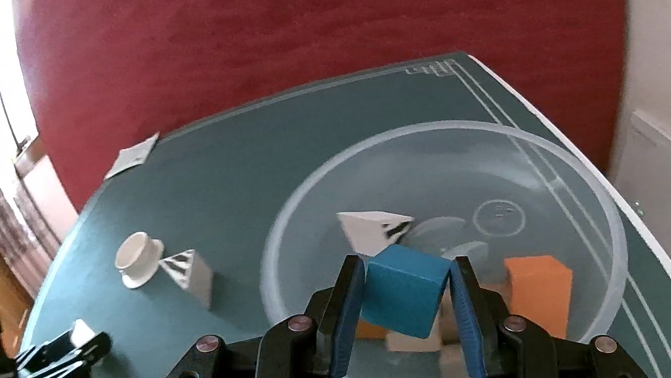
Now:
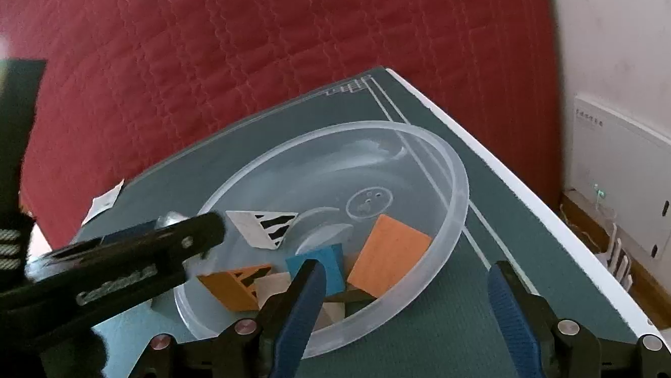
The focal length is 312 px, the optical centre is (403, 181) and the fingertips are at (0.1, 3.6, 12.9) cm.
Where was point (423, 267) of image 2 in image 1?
[606, 317]
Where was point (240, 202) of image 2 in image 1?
[343, 193]
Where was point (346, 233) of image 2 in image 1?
[480, 250]
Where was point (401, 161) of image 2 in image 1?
[529, 176]
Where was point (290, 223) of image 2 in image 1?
[406, 231]
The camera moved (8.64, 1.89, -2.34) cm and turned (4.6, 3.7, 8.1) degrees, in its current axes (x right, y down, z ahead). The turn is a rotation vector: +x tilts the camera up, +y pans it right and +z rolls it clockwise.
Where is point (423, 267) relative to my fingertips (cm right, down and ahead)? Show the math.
In image 1: (606, 317)
Lens distortion: too large to triangulate
Depth by eye ~ 13.9 cm
Right of the camera = (x - centre x) * depth / focal length = (423 - 403) * 13.9 / 312 = 0.9 cm
Down from the camera = (y - centre y) * depth / focal length = (267 - 181) * 13.9 / 312 = 3.8 cm
From the fingertips = (right, down, depth) - fingertips = (0.9, 3.8, 13.9) - (0.1, 3.6, 12.9) = (0.8, 0.2, 1.0) cm
Would closing now pinch that exact spot? maybe
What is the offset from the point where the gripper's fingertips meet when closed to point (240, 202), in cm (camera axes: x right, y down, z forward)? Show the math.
In image 1: (343, 193)
Lens distortion: too large to triangulate
Depth by eye ~ 25.5 cm
Right of the camera ~ -14.8 cm
Down from the camera ~ 1.9 cm
From the fingertips = (right, down, depth) - fingertips = (-14.8, 1.9, 25.5) - (0.1, 3.6, 12.9) = (-14.9, -1.7, 12.6) cm
Would closing now pinch that exact spot? no
